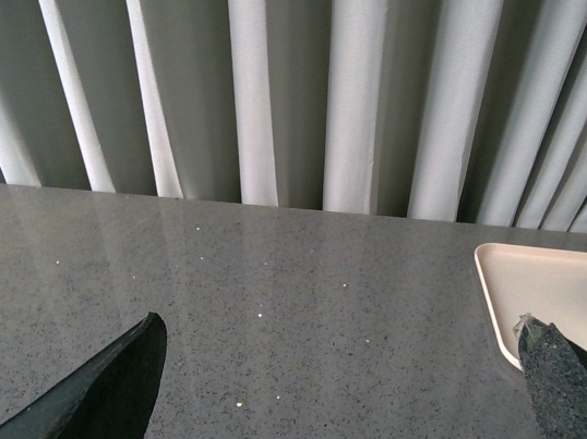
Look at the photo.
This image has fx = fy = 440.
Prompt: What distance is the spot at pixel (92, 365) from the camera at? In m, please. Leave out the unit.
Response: 0.078

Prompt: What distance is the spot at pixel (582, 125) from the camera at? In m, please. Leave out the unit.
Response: 0.537

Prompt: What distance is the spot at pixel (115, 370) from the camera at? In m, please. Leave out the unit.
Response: 0.077

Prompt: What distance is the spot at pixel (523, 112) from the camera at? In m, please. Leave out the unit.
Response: 0.549

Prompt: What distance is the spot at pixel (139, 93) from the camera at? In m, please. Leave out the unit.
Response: 0.649

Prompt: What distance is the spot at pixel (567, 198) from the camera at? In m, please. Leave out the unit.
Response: 0.601

